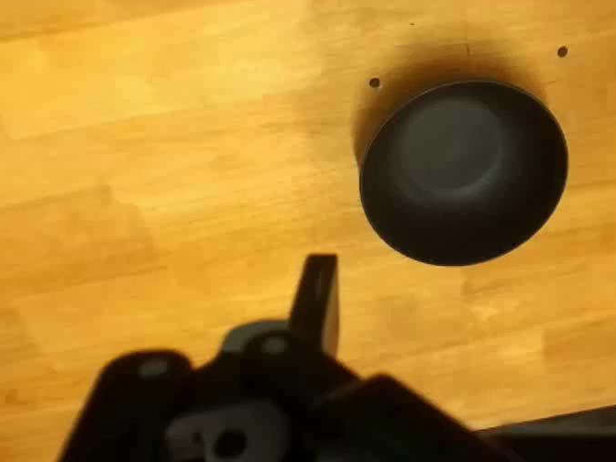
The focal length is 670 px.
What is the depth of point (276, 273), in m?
0.650
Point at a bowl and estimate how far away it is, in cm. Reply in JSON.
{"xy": [465, 174], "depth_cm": 60.8}
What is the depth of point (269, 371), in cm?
10.8
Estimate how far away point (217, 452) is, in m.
0.113
